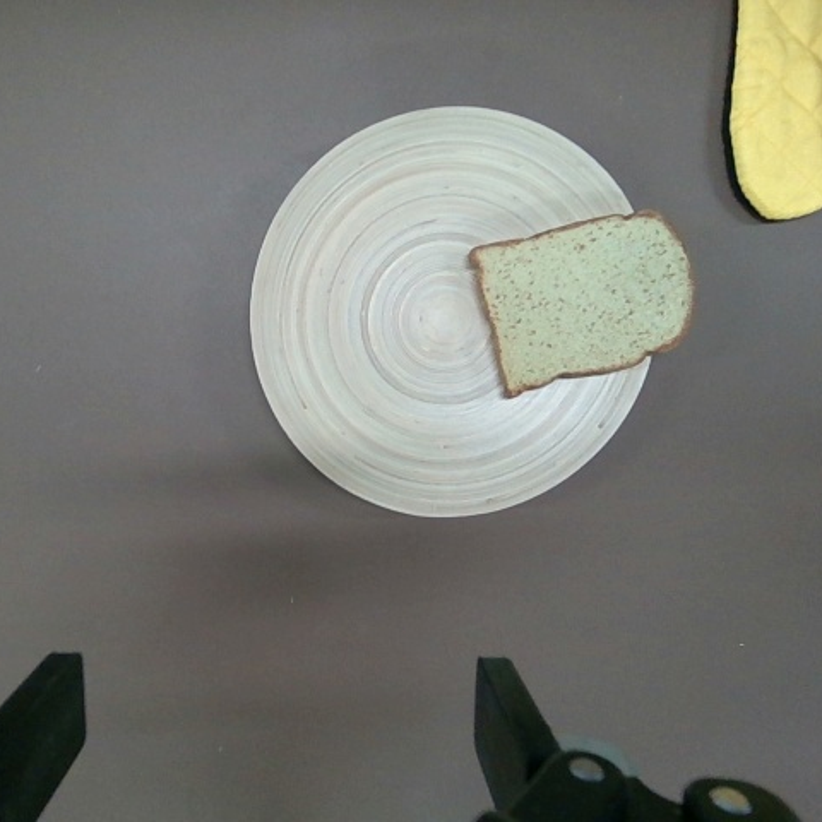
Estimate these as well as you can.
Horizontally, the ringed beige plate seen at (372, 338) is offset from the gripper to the right.
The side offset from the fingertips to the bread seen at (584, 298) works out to 7.7 inches to the right.
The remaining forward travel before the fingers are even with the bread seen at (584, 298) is 12.8 inches.
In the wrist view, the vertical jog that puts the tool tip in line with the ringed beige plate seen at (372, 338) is 3.7 inches up.
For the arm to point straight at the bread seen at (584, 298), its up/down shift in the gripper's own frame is 4.7 inches up.
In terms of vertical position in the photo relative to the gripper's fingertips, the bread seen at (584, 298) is further up.
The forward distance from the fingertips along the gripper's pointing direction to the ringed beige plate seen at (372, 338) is 14.2 inches.
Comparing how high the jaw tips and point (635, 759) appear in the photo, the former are higher.
